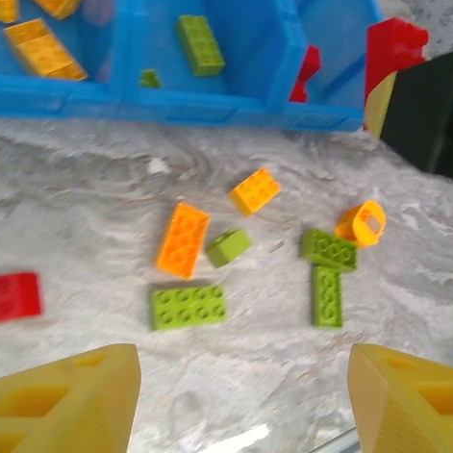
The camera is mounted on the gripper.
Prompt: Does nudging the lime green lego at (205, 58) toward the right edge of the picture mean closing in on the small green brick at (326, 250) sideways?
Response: yes

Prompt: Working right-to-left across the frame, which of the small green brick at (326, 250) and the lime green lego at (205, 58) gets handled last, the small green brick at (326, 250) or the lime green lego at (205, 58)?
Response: the lime green lego

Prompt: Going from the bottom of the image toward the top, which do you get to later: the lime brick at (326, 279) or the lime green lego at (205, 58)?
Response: the lime green lego

